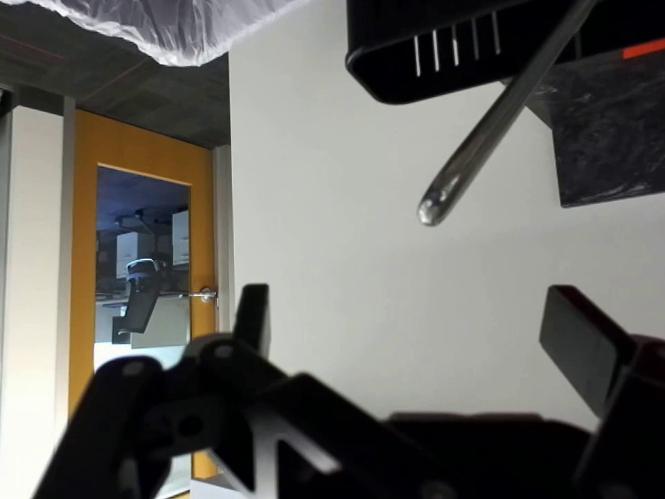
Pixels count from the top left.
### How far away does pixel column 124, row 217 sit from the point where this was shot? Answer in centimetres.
Depth: 398.7 cm.

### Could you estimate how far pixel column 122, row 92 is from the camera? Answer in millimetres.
I'd estimate 2444 mm.

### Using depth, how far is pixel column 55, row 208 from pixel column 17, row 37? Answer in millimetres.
It's about 735 mm.

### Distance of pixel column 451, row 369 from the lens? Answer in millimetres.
Around 724 mm.

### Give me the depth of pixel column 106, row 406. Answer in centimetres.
Looks like 9.4 cm.

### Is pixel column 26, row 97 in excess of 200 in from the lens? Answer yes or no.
no

